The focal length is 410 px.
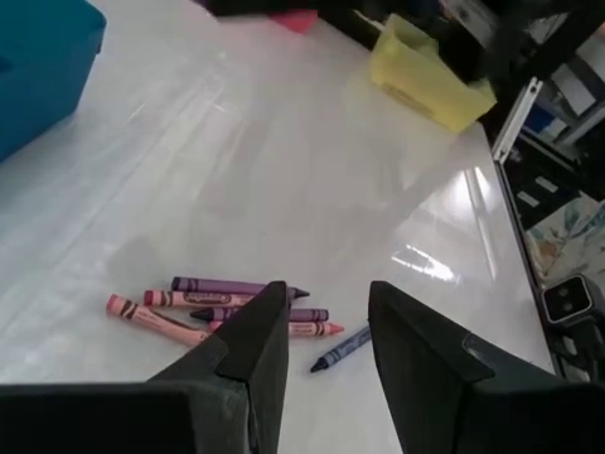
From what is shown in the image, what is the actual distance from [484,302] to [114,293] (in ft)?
1.080

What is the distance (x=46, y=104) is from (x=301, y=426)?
0.791 feet

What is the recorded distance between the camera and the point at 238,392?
0.055m

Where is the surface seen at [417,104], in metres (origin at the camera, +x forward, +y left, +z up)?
(0.607, -0.169, 0.181)

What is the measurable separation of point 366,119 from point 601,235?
2.322 m

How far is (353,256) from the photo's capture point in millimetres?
337

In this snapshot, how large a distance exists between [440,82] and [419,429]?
1.913 feet

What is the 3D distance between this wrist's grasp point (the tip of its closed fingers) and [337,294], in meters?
0.194

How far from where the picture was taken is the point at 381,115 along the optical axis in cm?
55.2

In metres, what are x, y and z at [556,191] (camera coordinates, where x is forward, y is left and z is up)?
(0.789, -0.485, 0.068)

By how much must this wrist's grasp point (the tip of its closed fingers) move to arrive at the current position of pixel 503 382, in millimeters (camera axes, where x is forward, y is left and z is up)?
(-52, -21, -1)

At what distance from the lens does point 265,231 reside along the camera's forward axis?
305 millimetres

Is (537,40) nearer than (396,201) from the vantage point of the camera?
No

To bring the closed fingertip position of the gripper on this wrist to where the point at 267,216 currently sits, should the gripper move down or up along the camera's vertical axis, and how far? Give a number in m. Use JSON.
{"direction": "up", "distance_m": 0.029}

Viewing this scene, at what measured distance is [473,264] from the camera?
1.398 ft

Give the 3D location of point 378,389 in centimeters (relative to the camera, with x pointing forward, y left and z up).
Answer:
(26.4, -4.9, -10.5)

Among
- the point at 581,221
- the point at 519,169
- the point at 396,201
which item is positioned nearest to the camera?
the point at 396,201

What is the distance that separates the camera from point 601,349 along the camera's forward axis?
1.207ft

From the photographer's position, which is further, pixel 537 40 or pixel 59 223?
pixel 537 40

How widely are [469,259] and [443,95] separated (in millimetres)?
275

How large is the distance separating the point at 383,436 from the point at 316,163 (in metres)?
0.246

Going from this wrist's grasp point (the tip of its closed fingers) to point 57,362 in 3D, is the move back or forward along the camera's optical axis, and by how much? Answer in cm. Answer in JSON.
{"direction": "forward", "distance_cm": 7.3}

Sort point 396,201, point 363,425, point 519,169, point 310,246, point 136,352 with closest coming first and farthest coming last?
point 136,352 < point 363,425 < point 310,246 < point 396,201 < point 519,169

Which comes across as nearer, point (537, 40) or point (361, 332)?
point (361, 332)

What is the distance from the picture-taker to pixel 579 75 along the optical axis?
11.210 feet

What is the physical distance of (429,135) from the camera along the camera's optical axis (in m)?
0.591

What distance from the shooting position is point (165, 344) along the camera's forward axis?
0.214 m
